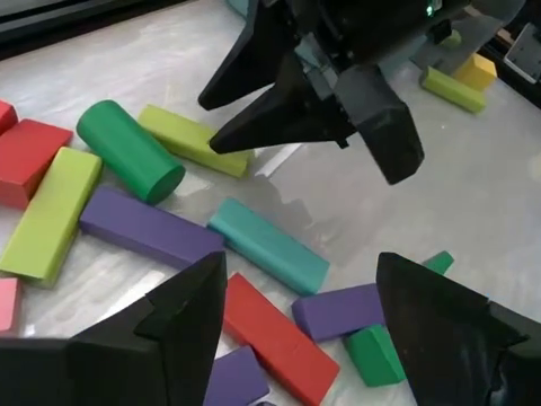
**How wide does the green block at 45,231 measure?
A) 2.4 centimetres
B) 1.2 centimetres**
A

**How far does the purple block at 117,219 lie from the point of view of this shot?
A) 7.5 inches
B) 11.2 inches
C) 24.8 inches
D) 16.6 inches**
A

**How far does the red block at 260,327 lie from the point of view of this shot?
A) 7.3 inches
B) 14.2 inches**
A

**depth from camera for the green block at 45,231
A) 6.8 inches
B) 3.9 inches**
A

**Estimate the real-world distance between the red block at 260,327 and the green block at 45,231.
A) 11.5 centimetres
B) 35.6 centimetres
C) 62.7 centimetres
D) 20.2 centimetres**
A

